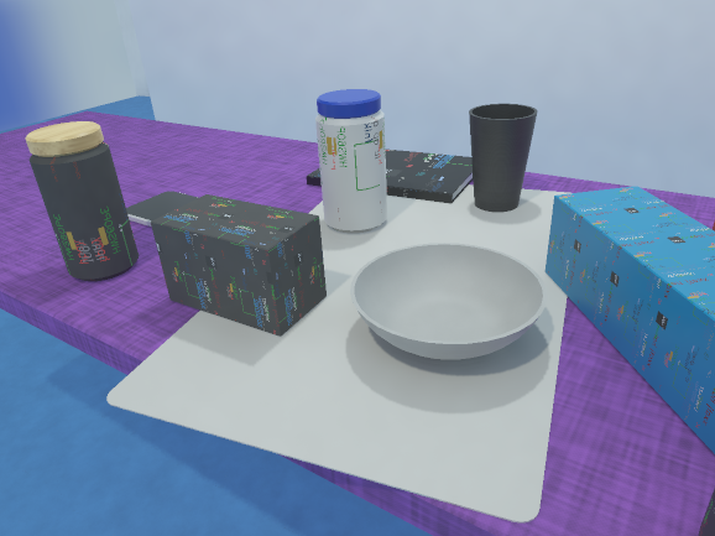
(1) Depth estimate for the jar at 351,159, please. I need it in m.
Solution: about 0.532 metres
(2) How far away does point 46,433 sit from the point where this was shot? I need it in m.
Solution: about 1.387 metres
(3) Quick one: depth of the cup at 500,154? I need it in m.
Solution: about 0.565 metres
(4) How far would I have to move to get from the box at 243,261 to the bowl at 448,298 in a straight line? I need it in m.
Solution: about 0.165 metres
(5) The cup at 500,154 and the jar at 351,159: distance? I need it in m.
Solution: about 0.153 metres
